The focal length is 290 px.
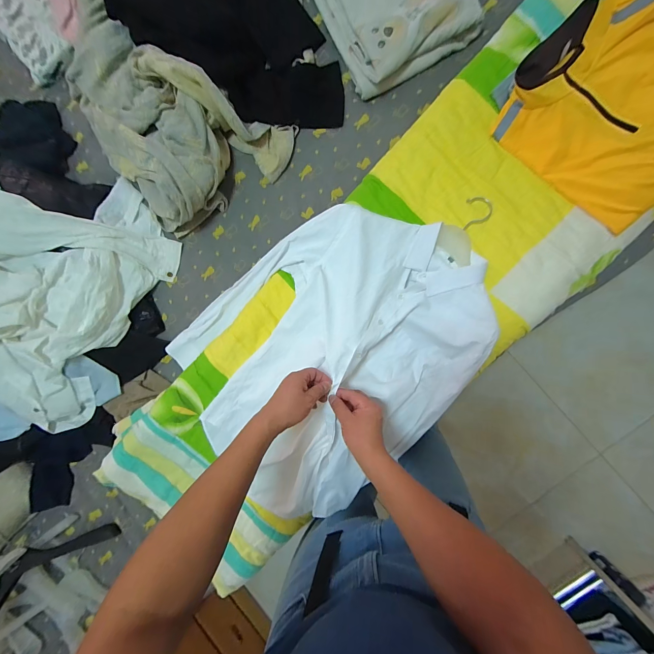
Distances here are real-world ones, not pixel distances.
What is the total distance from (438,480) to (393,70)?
36.34 inches

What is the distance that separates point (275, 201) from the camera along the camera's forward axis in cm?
76.1

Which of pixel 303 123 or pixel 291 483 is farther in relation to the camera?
pixel 303 123

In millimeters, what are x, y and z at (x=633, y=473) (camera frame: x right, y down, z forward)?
(1301, 624, 1229)

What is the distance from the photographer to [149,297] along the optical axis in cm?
80.3

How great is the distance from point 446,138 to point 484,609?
0.769 m

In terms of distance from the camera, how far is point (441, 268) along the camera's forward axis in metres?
0.588

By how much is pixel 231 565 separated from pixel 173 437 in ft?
1.097

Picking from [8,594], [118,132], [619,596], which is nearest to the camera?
[118,132]

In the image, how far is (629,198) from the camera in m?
0.566

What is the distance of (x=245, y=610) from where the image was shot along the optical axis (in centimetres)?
130.3

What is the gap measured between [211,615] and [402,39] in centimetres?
209.2

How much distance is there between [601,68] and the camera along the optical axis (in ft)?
1.848

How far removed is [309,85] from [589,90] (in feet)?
2.009

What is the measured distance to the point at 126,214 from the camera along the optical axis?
0.811 meters

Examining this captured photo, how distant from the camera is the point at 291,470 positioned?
24.98 inches

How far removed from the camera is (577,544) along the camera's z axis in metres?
1.210

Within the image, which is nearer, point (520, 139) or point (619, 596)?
point (520, 139)

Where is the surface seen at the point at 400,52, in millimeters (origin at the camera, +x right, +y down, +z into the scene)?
(167, -624, 656)

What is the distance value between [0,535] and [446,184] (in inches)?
60.66

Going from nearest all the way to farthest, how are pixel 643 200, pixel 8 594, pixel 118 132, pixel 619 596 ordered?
pixel 643 200
pixel 118 132
pixel 8 594
pixel 619 596

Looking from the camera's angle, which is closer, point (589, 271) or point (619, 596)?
point (589, 271)

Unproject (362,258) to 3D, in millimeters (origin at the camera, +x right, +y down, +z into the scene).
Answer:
(70, -134, 572)
